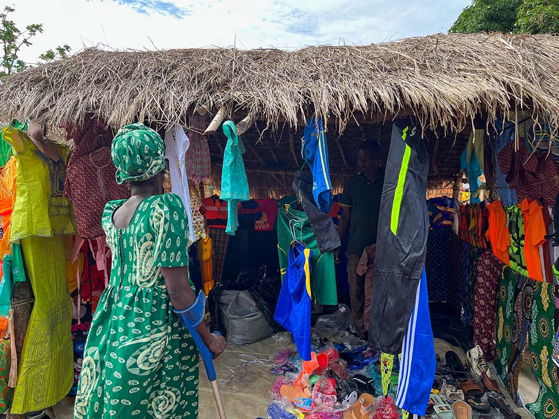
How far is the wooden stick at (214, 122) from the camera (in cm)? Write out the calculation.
Opposite edges: (223, 108), (206, 134)
Actual span across the line of sight ~ 22.4 cm
Span in the image = sqrt((223 - 206)**2 + (134 - 108)**2) = 31 px
Focal length ~ 350 px
Depth = focal length * actual span / span in the image = 350 * 22.4 / 31 = 252.9 cm
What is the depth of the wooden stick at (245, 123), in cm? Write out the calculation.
Opposite edges: (237, 131), (253, 117)
Actual span across the line of sight ~ 15.5 cm
Span in the image = sqrt((253 - 237)**2 + (131 - 117)**2) = 21 px
Depth = focal length * actual span / span in the image = 350 * 15.5 / 21 = 258.3 cm
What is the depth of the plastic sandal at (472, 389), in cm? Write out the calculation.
Opposite edges: (461, 389), (484, 389)
Actual span across the line of sight ~ 18.6 cm
Span in the image = 484 - 461 = 23 px
Depth = focal length * actual span / span in the image = 350 * 18.6 / 23 = 283.0 cm
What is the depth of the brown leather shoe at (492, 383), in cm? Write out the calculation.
Opposite edges: (481, 377), (500, 391)
Actual span across the line of sight ~ 20.8 cm
Span in the image = sqrt((500 - 481)**2 + (391 - 377)**2) = 24 px
Depth = focal length * actual span / span in the image = 350 * 20.8 / 24 = 303.3 cm
